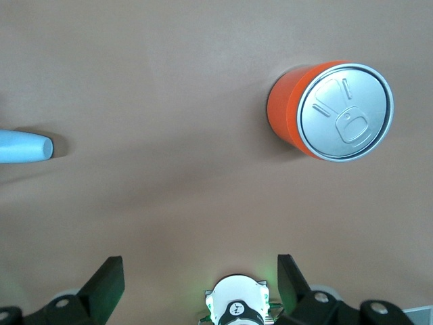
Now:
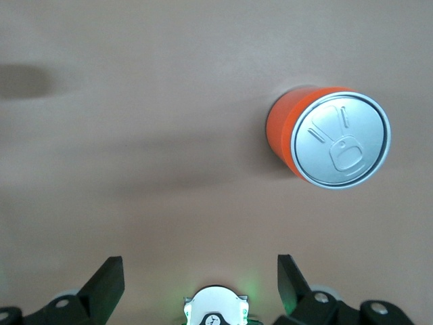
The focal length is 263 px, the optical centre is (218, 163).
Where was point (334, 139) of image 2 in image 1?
[339, 112]
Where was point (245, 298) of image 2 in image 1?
[264, 284]
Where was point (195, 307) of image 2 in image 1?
[217, 298]
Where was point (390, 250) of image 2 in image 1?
[400, 218]
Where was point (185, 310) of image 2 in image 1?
[207, 302]
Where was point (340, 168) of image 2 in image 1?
[348, 140]
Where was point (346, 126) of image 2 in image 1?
[349, 98]
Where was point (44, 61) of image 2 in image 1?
[38, 71]
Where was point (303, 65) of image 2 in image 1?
[296, 45]
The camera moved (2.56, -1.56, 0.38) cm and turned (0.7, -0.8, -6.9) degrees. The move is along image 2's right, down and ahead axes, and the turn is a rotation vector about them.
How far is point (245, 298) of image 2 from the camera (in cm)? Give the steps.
Match in image 1: (264, 284)
Lens distortion: small
With the camera's turn undone = (264, 284) rotated by (-0.7, 0.8, 6.9) degrees = (253, 293)
Shift in x = 253 - 245 = 8 px, too small to triangulate
Estimated depth ~ 75.8 cm
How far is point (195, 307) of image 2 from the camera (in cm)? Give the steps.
Match in image 1: (217, 298)
Lens distortion: small
With the camera's turn undone = (217, 298) rotated by (-0.7, 0.8, 6.9) degrees = (204, 301)
Shift in x = 204 - 195 = 9 px, too small to triangulate
Estimated depth ~ 73.1 cm
